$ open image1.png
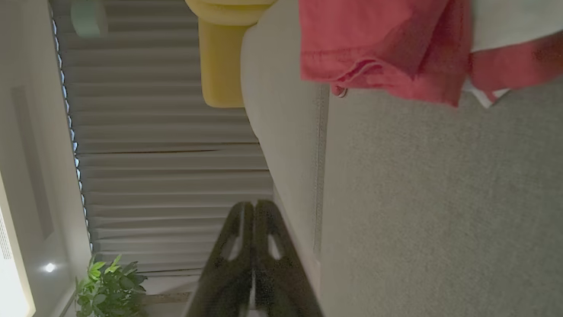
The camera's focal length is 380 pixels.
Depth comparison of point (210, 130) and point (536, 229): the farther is point (210, 130).
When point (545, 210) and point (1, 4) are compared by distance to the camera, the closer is point (545, 210).
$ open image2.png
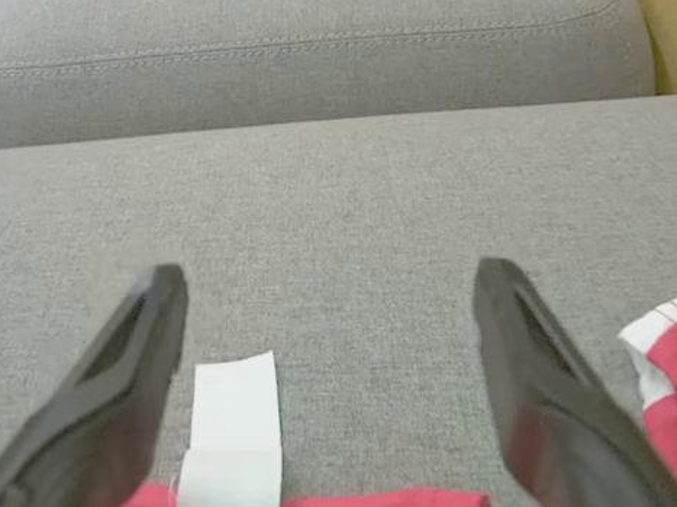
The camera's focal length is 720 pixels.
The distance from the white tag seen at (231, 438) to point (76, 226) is 0.4 feet.
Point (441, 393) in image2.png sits 0.7 feet from the camera.
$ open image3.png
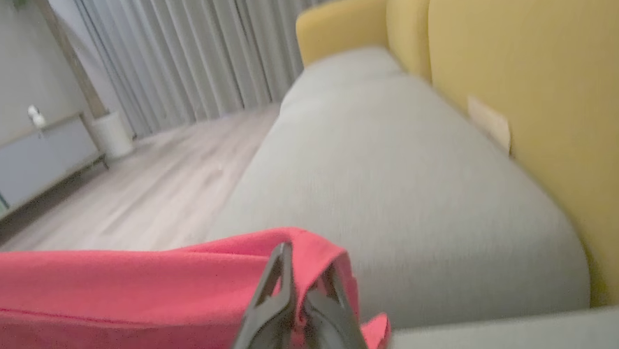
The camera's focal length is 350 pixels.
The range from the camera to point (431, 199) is 1.7 feet.
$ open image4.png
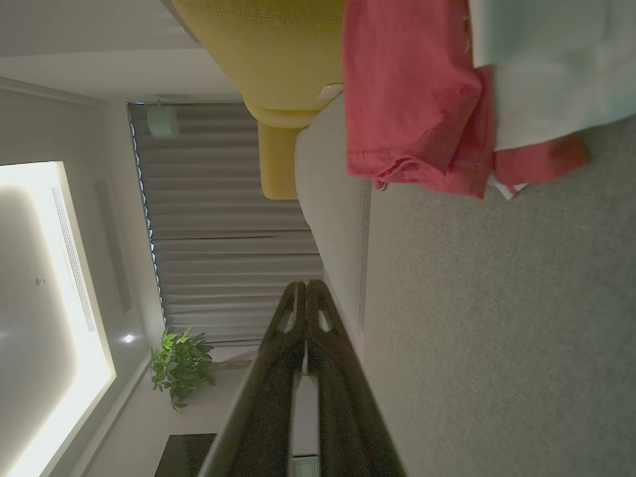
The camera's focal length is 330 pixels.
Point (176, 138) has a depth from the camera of 11.9 feet.
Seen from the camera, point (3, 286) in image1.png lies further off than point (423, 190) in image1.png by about 8.4 feet.
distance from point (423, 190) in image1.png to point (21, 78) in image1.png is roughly 13.5 feet
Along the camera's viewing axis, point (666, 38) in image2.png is 1.8 feet out.
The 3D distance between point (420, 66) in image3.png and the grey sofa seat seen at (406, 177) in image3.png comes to 3.2 feet.
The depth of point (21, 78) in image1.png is 11.0 feet.
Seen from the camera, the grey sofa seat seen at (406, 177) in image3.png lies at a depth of 1.9 feet.
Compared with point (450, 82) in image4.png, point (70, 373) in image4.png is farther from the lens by 8.0 feet.
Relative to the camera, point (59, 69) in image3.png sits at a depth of 9.9 feet.
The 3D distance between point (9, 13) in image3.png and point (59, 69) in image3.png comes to 1.7 feet.
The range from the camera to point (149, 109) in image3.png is 12.5 feet.
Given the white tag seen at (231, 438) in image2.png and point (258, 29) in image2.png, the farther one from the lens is point (258, 29) in image2.png.
